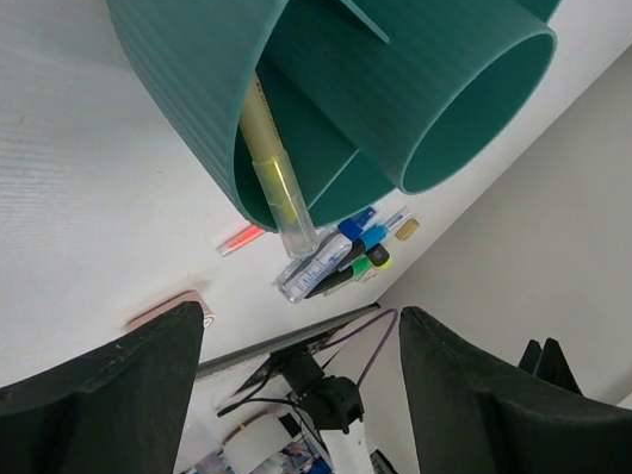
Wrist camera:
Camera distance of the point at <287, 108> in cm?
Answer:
17.7
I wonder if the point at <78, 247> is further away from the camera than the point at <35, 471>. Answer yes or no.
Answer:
yes
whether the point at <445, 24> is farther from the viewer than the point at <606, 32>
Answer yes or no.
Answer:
no
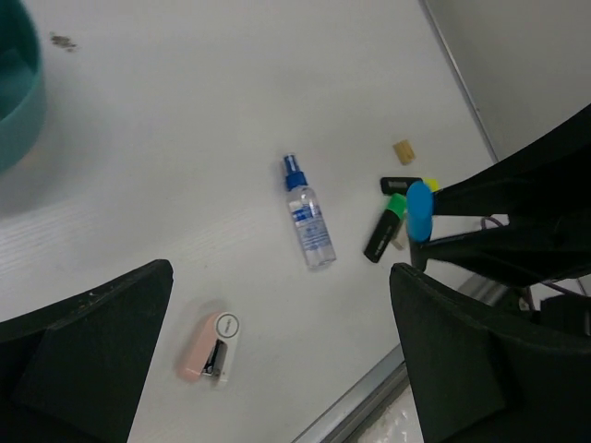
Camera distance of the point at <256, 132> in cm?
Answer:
41.4
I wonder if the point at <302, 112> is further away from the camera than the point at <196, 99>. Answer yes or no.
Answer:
yes
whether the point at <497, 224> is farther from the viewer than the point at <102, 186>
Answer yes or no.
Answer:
yes
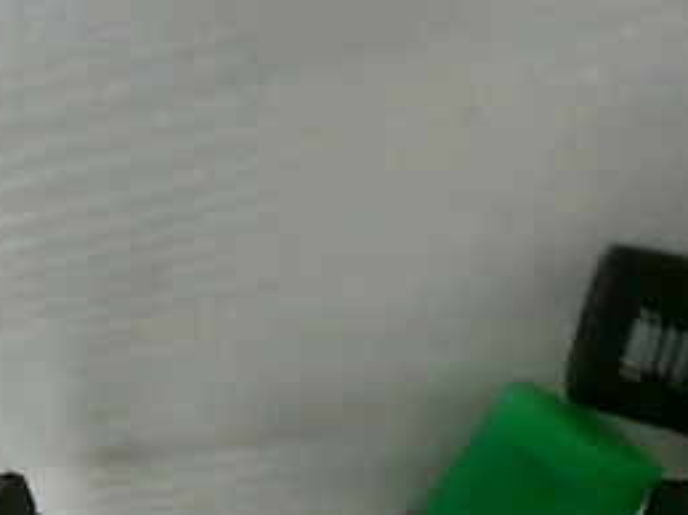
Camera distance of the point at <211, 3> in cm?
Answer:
14.5
